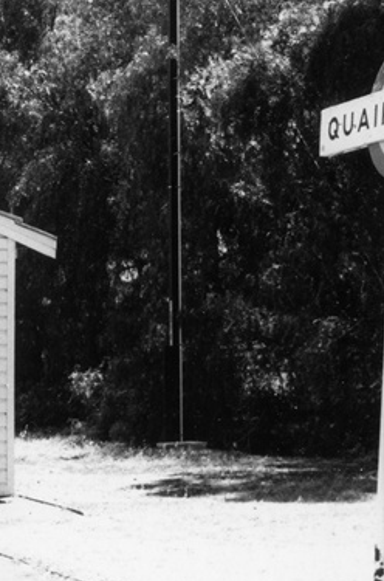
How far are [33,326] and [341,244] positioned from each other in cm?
921

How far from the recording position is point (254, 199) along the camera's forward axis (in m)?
20.2

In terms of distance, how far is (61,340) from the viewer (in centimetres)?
2557

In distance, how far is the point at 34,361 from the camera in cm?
2587

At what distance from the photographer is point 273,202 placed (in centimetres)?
1898

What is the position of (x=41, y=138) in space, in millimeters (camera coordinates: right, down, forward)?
(-2525, -2537, 26013)

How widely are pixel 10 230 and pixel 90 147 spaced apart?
12193 mm

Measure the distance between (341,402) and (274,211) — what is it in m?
2.63

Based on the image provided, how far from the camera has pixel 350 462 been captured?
18272 mm

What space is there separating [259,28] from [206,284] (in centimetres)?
410

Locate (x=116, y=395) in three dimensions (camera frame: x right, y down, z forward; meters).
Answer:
(-1.12, 1.57, 23.16)

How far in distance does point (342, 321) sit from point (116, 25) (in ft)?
26.5

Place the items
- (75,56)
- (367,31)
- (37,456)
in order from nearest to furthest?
(367,31)
(37,456)
(75,56)

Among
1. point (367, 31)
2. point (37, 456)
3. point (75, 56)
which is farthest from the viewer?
point (75, 56)

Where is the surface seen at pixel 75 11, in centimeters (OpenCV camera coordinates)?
(-191, -453, 2542)

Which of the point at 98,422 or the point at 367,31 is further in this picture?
the point at 98,422

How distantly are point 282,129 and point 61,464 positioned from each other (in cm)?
475

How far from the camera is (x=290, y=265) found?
1902cm

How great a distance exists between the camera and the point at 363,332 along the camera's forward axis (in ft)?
60.3

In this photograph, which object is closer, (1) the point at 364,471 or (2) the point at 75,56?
(1) the point at 364,471

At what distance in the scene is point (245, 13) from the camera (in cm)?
2011

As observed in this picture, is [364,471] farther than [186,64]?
No

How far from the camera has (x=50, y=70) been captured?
25863mm
